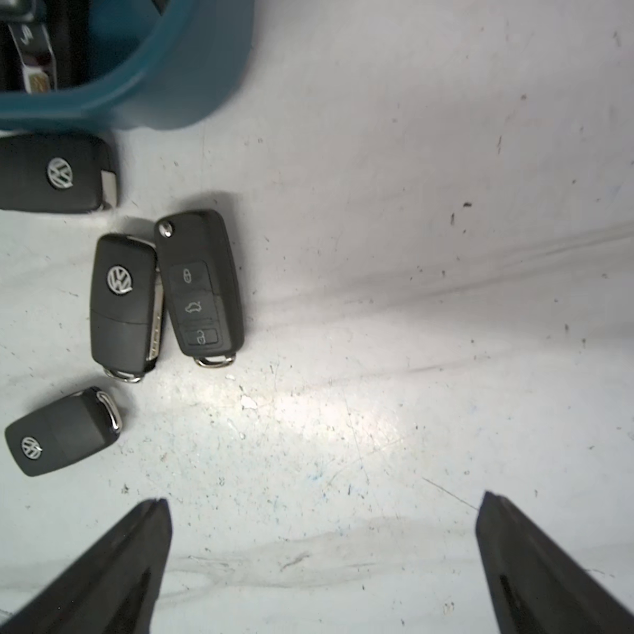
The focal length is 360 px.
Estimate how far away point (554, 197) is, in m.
0.148
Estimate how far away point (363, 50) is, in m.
0.150
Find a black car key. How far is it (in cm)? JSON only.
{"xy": [68, 430], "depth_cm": 18.9}
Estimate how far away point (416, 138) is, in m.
0.152
